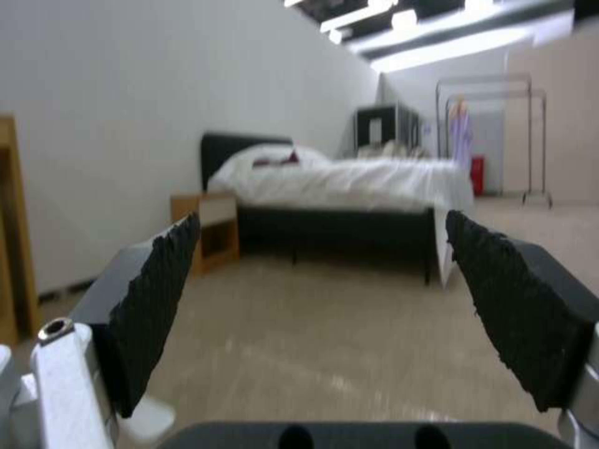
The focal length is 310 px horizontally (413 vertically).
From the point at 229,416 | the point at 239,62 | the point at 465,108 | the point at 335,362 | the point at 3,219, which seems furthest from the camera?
the point at 465,108

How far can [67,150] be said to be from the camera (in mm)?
1953

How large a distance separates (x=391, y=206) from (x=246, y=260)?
1235mm

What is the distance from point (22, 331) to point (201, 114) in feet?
5.976

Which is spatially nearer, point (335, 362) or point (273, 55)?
point (335, 362)

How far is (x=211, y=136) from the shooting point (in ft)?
9.420

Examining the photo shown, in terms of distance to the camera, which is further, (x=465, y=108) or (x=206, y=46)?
(x=465, y=108)

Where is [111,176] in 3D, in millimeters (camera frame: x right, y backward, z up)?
(-1353, -2166, 257)

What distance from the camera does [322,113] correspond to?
4611 millimetres

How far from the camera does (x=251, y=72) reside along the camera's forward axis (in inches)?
130.89

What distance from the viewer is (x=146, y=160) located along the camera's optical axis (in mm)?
2381

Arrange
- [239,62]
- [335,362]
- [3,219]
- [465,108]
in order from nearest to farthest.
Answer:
[335,362] → [3,219] → [239,62] → [465,108]

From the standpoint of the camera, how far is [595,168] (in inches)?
164.29

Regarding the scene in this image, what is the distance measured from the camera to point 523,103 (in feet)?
15.422

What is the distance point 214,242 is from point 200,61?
1318mm

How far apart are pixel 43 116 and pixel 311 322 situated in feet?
6.155

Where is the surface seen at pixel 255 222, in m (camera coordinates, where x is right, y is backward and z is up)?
(-0.366, -2.508, 0.007)

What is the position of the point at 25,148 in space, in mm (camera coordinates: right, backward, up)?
(-1621, -1784, 335)

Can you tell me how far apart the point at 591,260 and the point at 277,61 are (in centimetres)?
324.3

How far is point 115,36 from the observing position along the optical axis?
7.125 feet

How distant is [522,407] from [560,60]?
5.085 m

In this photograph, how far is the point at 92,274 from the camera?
204.9 cm

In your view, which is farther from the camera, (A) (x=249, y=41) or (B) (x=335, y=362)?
(A) (x=249, y=41)
